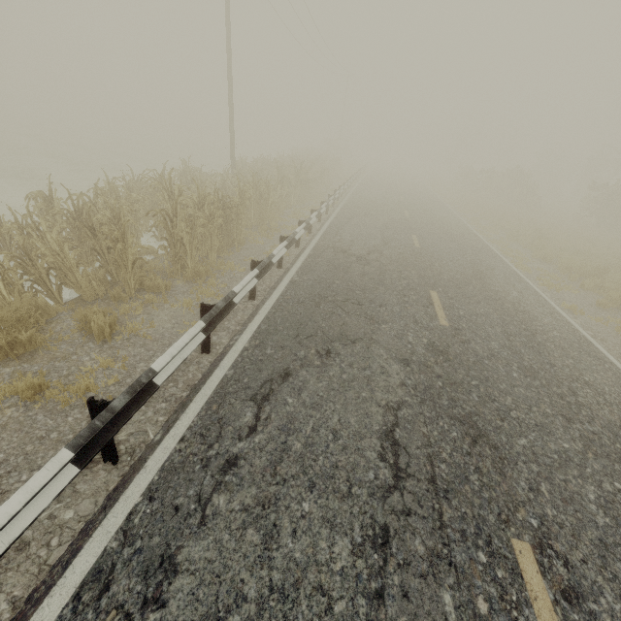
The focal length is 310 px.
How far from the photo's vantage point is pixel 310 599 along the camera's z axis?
7.79 ft

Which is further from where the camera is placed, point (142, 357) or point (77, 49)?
point (77, 49)

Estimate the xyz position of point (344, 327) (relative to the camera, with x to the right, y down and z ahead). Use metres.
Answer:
(0.65, 0.32, 5.90)

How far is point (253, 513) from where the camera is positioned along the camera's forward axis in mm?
2859

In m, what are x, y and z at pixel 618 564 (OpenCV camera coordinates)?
(2.88, 2.37, 2.90)

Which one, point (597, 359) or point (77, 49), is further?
point (77, 49)

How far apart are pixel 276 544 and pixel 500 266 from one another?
38.6 feet

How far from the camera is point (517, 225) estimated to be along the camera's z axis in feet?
61.8

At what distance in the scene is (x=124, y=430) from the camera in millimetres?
3635

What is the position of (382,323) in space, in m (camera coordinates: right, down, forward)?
(1.44, 0.26, 6.19)

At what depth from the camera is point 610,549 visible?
300 cm

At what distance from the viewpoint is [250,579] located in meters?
2.44

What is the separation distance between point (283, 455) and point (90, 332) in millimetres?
3865

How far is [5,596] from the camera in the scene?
2.29 m

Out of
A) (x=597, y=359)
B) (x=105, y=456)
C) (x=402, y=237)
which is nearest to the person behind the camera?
(x=105, y=456)

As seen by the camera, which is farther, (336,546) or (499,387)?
(499,387)

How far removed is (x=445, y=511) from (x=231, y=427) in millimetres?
2431

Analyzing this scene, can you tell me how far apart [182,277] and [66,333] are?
2.62 m

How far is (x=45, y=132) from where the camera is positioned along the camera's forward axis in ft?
110

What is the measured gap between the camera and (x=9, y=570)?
2.44m

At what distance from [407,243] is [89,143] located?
3416 cm

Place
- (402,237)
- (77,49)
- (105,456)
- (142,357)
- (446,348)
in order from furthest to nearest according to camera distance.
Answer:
(77,49)
(402,237)
(446,348)
(142,357)
(105,456)
